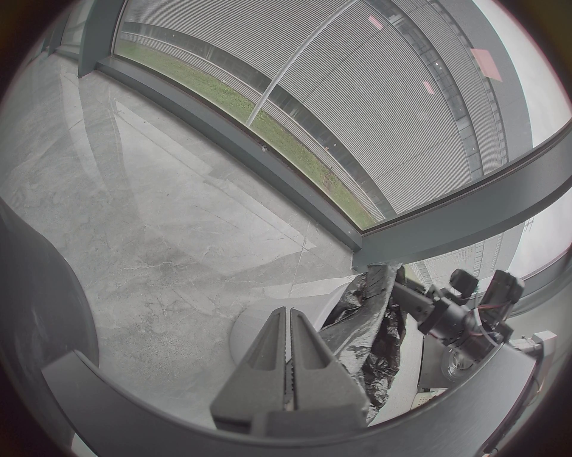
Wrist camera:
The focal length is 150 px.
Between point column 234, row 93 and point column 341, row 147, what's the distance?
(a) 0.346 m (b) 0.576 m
a
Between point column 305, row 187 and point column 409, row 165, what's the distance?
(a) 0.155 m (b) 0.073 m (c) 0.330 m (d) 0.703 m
c
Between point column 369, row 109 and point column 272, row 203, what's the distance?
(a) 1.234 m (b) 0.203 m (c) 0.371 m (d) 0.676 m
c
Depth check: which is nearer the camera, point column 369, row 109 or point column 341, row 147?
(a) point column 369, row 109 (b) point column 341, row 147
a
